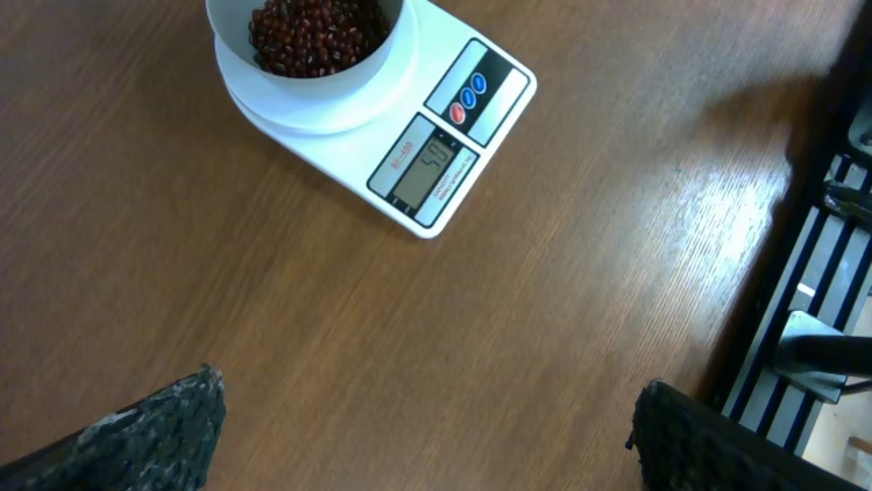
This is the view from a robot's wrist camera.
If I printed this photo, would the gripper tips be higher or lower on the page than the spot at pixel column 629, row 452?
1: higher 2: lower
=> 1: higher
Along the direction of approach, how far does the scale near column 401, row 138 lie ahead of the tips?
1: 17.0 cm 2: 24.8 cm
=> 2: 24.8 cm
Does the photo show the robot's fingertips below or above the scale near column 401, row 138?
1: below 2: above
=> 1: below
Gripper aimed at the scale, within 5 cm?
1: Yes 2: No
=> 1: Yes
